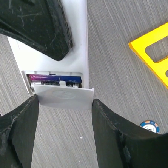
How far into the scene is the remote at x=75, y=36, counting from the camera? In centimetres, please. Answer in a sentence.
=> That's 9.9 centimeters.
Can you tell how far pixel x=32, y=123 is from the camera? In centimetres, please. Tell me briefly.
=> Looks like 11.2 centimeters.
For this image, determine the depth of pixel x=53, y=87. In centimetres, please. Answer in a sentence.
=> Its depth is about 12.8 centimeters.
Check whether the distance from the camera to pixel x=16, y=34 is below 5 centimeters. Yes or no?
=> No.
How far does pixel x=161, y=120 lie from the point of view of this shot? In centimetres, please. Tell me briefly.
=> Approximately 32.5 centimeters.
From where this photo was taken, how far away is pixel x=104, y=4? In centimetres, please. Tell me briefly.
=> About 28.9 centimeters from the camera.
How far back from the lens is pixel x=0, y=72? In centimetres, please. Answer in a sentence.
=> I'd estimate 29.3 centimeters.
